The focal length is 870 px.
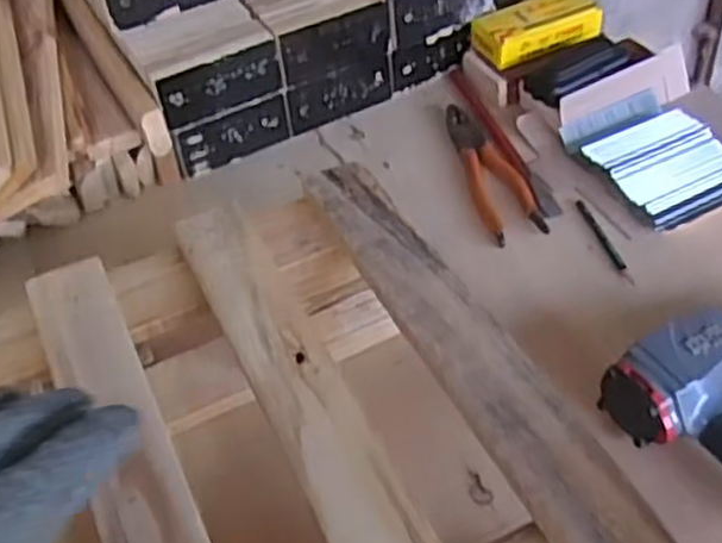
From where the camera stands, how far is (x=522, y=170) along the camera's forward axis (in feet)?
2.645

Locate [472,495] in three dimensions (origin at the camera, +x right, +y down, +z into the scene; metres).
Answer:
(0.076, 0.152, 0.599)

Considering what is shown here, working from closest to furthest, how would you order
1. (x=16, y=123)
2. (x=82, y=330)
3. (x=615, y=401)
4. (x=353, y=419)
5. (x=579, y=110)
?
(x=353, y=419) → (x=82, y=330) → (x=615, y=401) → (x=16, y=123) → (x=579, y=110)

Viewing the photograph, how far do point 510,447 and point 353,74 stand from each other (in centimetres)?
50.1

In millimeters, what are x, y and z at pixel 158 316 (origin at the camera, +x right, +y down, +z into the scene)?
(-133, 29, 583)

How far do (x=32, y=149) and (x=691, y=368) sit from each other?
53.8 cm

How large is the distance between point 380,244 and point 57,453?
1.024ft

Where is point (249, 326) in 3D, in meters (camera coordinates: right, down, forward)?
(-0.068, 0.033, 0.538)

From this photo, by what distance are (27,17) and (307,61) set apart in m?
0.288

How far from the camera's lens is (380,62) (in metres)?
0.873

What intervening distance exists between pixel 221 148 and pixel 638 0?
0.945 metres

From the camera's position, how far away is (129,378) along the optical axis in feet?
1.734

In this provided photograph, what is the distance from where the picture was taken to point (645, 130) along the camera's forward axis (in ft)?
2.627

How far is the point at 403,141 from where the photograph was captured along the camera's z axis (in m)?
0.860

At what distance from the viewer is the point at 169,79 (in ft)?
2.553

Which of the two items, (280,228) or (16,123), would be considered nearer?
(280,228)

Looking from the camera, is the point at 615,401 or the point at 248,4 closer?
the point at 615,401

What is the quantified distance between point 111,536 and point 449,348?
207mm

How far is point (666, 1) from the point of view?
4.930 feet

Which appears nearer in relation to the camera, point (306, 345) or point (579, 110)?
point (306, 345)

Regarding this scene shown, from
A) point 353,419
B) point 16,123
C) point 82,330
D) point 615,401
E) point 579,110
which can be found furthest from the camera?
point 579,110

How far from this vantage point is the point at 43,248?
812 millimetres

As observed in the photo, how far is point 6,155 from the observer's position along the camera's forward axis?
0.706m
